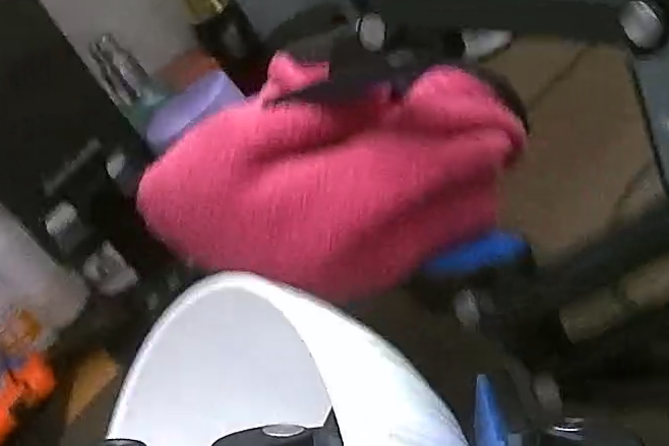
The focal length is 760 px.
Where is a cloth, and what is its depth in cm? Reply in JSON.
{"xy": [337, 203], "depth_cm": 18.5}
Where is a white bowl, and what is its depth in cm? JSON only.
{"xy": [240, 355], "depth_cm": 17.3}
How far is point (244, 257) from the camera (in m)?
0.194
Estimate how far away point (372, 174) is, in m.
0.187
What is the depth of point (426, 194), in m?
0.190
